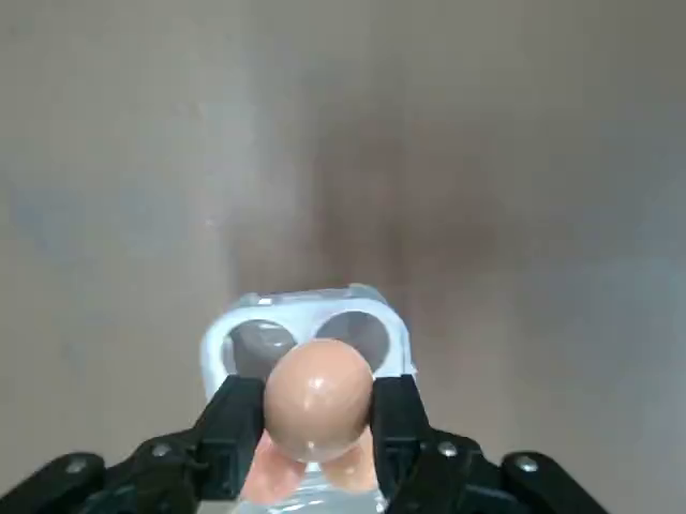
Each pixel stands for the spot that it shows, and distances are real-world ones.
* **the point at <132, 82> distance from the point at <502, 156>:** 19.7 cm
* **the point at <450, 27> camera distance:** 21.1 cm
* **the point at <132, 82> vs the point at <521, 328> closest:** The point at <132, 82>
